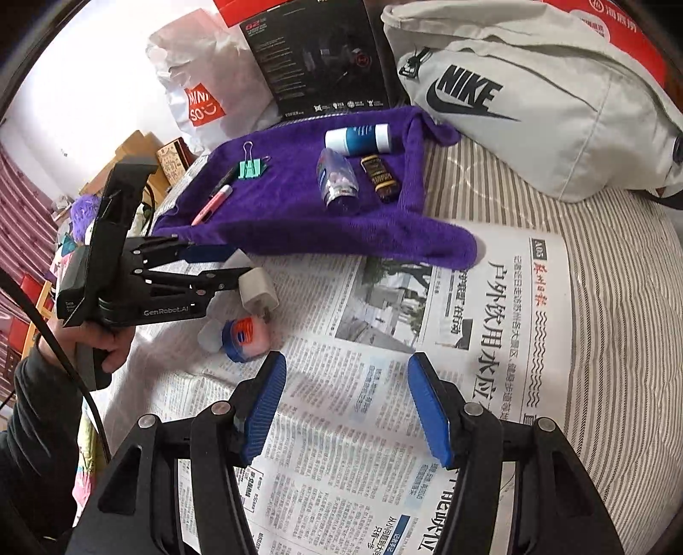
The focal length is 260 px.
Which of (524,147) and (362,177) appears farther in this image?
(362,177)

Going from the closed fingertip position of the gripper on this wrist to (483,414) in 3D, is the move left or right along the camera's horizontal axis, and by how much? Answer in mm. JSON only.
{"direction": "right", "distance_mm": 42}

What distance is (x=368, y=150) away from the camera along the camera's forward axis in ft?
0.90

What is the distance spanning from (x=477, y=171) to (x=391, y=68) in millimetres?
234

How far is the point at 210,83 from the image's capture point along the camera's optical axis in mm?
286

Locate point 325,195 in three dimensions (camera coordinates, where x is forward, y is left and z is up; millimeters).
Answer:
(232, 21, 88)

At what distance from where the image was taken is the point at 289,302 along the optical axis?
220 millimetres

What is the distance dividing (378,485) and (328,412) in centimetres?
6.0

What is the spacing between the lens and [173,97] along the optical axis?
1.079 ft

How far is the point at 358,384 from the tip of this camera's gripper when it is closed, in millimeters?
50

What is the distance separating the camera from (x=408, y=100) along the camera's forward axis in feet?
1.17

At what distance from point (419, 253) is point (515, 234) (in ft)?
0.29

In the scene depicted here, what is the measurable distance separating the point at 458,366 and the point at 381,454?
0.246ft

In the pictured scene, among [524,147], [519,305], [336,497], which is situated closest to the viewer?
[336,497]

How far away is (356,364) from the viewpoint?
178 mm

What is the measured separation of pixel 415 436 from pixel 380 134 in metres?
0.29

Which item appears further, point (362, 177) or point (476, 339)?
point (362, 177)

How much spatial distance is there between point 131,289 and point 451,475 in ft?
0.78

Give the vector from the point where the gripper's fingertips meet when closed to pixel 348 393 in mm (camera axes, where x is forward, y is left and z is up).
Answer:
(39, 0, -33)

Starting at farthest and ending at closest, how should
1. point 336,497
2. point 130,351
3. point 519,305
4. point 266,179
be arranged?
point 266,179 → point 130,351 → point 519,305 → point 336,497

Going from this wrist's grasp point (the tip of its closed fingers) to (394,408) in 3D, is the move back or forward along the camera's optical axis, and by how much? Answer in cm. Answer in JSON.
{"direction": "forward", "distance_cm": 2.6}

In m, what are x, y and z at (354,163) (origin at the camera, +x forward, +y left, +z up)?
(0.285, -0.009, 0.150)

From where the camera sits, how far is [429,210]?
0.756 feet

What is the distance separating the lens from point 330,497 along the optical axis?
0.13 metres

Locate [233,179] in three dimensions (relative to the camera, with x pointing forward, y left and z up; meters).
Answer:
(0.349, 0.174, 0.171)

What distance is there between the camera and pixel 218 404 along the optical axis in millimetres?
74

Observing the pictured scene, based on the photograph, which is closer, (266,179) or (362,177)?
(362,177)
